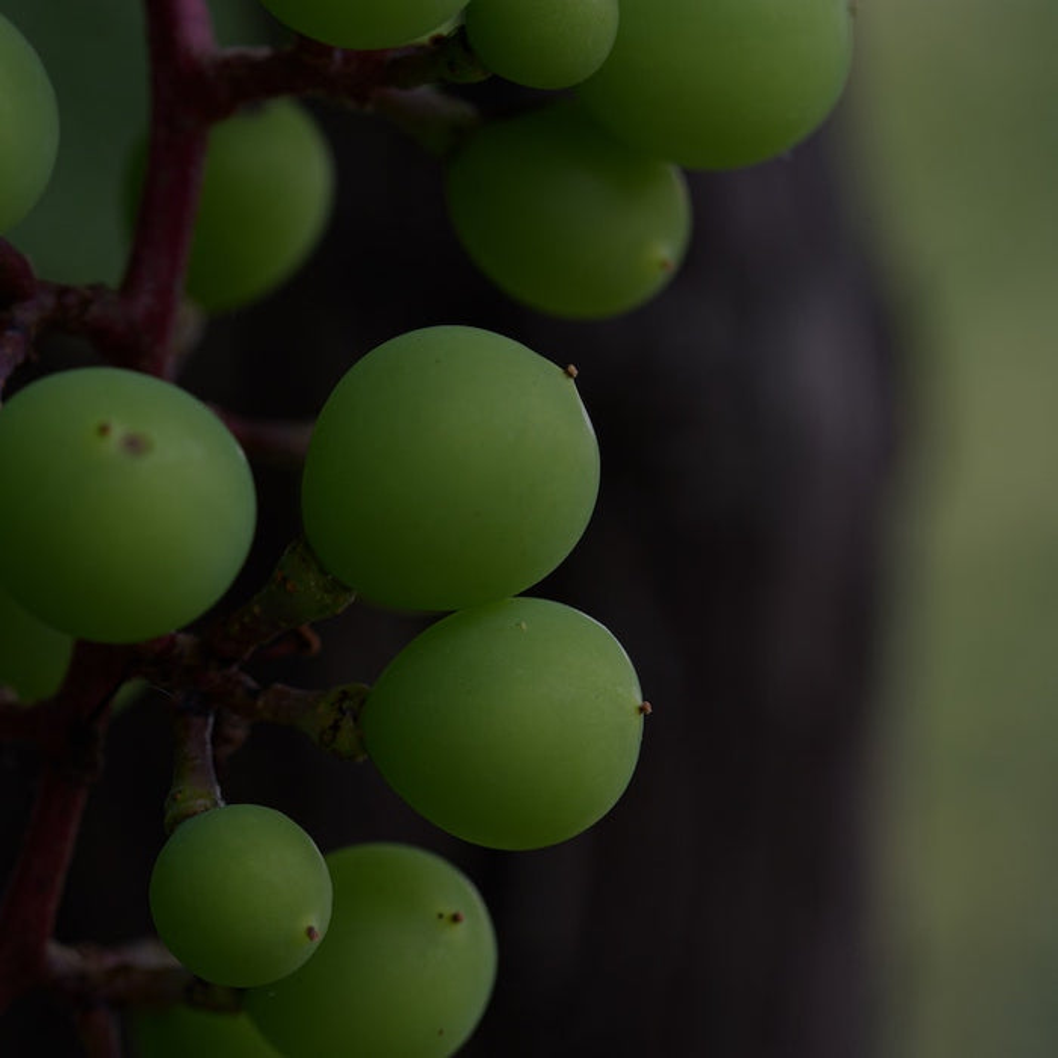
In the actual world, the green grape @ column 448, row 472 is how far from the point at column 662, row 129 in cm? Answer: Roughly 3.1 centimetres in a straight line.
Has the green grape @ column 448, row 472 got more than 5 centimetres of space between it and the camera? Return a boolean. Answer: True
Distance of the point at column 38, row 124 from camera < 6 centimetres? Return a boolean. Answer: False
